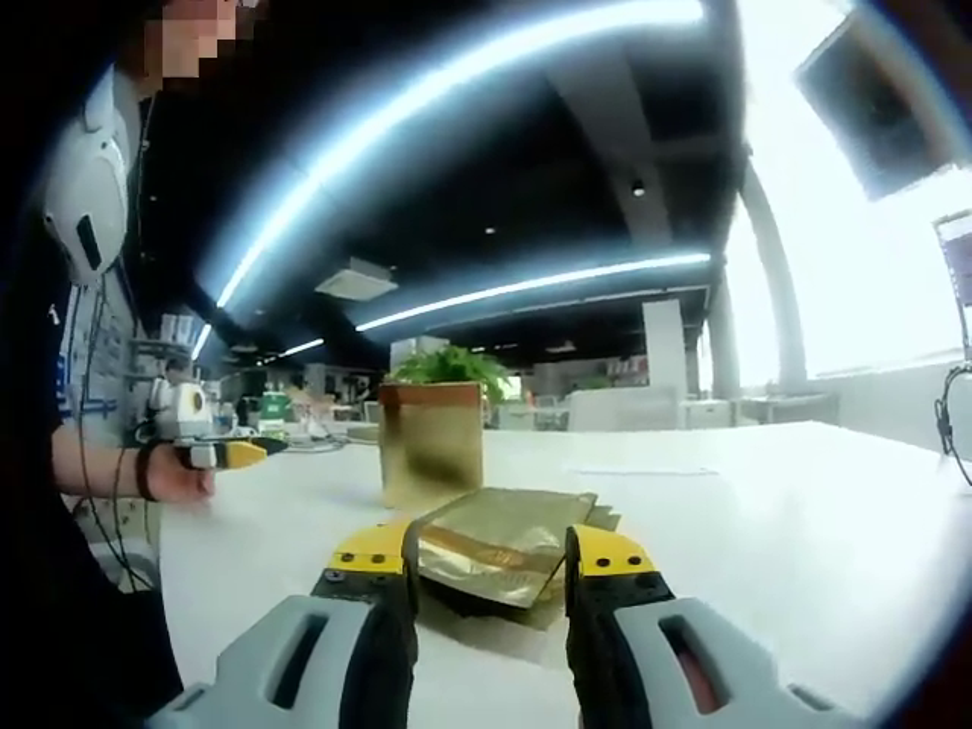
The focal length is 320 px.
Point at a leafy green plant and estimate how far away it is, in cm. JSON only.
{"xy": [456, 365], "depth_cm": 96.3}
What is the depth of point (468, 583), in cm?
14.3
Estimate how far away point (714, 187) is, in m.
2.332
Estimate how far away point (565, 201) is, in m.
2.792
